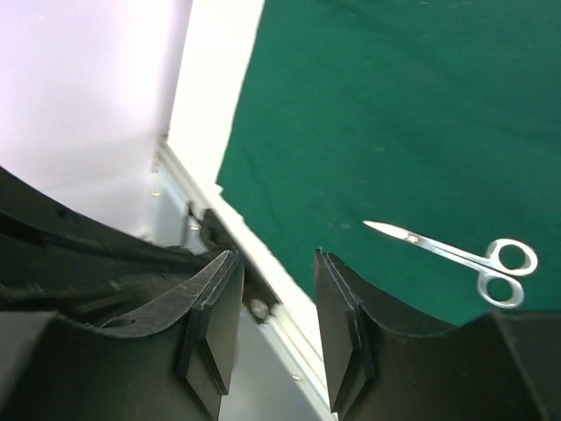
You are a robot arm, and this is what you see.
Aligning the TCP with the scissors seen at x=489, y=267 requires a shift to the right.
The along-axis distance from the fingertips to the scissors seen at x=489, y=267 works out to 5.4 centimeters.
